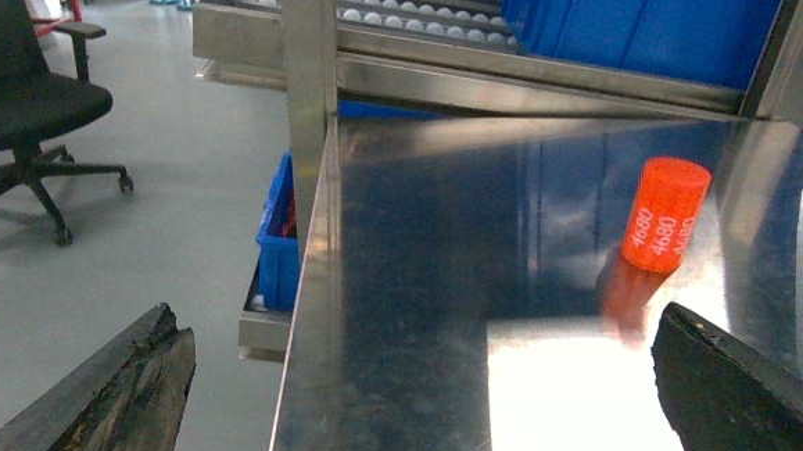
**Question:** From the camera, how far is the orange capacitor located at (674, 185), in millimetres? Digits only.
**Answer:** 412

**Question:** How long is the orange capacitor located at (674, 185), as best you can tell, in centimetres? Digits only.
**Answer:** 9

